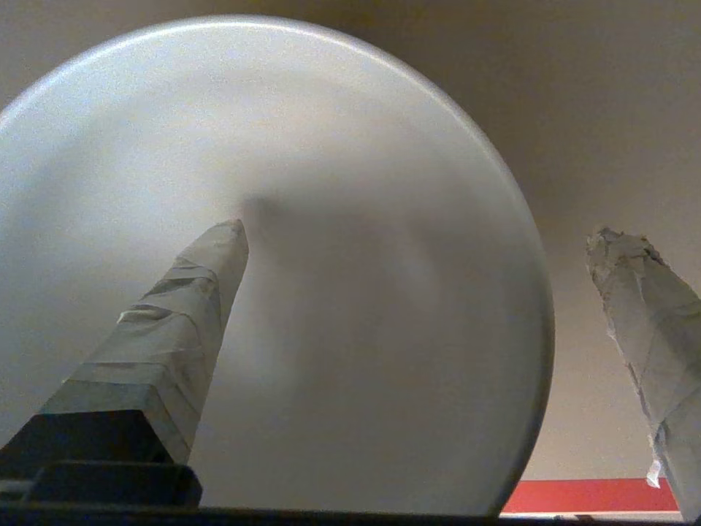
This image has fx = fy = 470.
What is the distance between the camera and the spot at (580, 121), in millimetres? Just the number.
151
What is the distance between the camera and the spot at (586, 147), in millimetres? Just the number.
151
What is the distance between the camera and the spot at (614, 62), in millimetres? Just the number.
150
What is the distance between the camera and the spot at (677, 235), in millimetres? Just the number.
147
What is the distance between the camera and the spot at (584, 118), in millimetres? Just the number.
151
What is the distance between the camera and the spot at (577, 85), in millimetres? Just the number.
151
